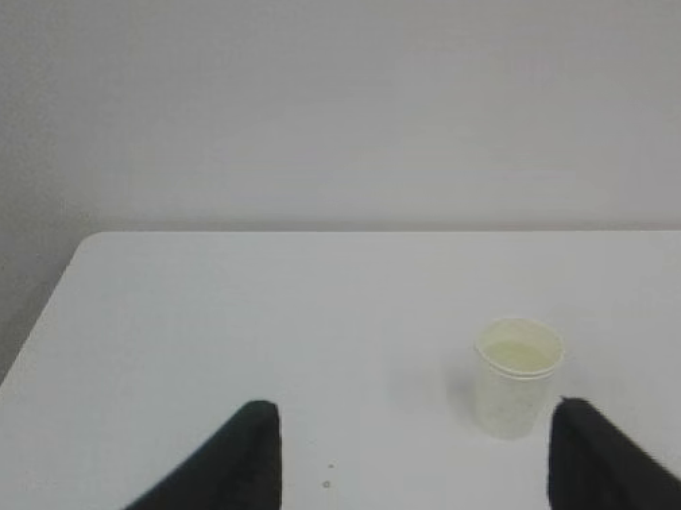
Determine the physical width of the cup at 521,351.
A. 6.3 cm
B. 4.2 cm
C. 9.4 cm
A
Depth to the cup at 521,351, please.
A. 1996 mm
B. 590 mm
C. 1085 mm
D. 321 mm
B
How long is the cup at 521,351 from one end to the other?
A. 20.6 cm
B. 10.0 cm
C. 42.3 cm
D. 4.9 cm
B
